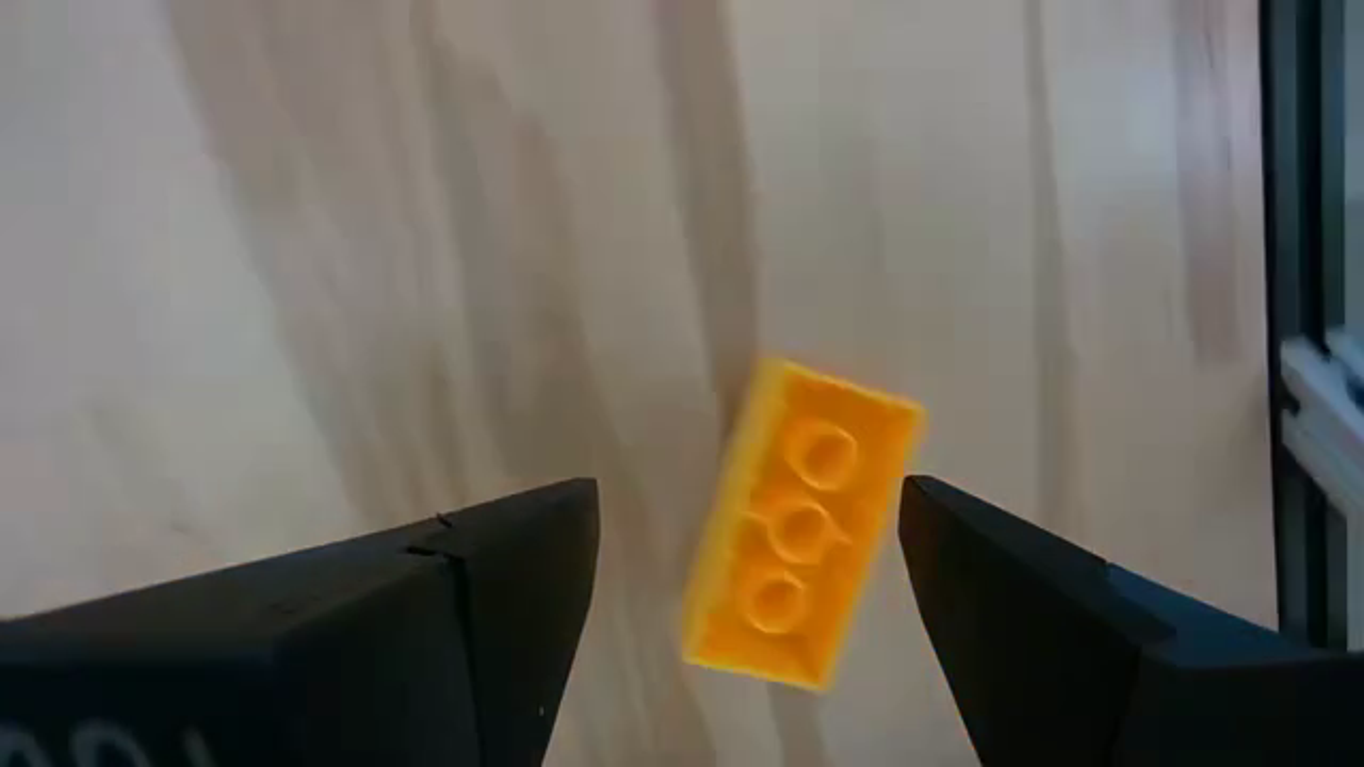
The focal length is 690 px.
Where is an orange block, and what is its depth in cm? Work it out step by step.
Position in the image: (800, 523)
Edge pixels: (751, 674), (844, 382)
Size in the image = √((844 − 751)² + (674 − 382)²) = 306 px
Real size ≈ 6.2 cm
Depth = focal length × real size / size in the image = 690 × 6.2 / 306 = 14.0 cm
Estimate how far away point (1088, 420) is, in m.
0.169
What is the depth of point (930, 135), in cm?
15.1
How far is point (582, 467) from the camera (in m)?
0.152
